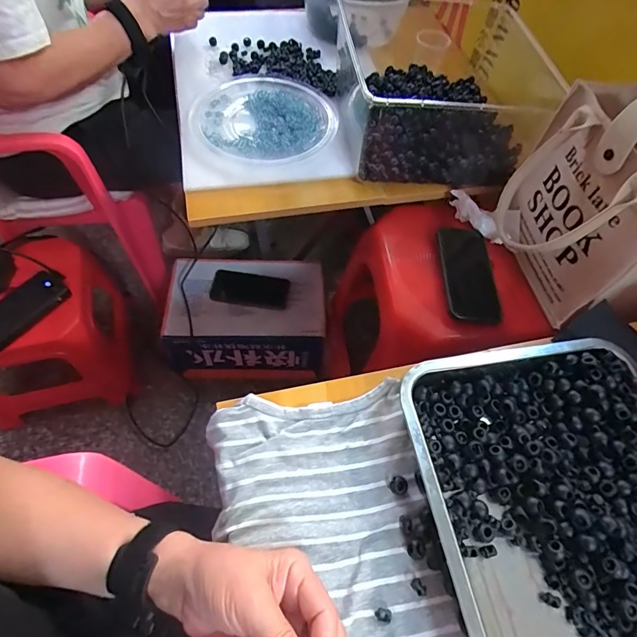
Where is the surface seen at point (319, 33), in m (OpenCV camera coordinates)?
(0.003, -0.585, 0.835)

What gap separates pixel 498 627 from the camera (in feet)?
1.049

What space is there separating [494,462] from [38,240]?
0.888 meters

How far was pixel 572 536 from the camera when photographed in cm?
34.3

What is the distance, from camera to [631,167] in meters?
0.425

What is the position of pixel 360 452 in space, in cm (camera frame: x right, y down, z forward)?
(4.0, 12.7, 38.6)

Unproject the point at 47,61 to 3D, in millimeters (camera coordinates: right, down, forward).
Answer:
(-366, -347, 550)

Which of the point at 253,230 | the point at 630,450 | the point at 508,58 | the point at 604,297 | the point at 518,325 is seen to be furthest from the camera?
the point at 253,230

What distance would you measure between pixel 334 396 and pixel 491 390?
0.156 meters

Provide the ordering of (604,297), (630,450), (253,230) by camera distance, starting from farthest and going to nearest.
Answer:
(253,230), (604,297), (630,450)

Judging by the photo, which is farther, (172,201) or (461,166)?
(172,201)

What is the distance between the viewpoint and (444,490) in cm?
36.2

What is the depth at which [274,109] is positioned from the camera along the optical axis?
665 millimetres

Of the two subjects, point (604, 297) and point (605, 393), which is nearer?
point (605, 393)

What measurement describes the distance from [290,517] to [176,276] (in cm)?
63.5

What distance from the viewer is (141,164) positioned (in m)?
0.845

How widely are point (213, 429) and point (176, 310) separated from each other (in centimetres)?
49.8

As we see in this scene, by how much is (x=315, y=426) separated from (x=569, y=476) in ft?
0.765

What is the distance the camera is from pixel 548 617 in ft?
1.085

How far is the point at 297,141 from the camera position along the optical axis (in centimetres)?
64.8

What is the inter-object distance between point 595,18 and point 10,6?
0.837 m

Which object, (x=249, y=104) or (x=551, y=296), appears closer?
(x=551, y=296)

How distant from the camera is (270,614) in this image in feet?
0.886
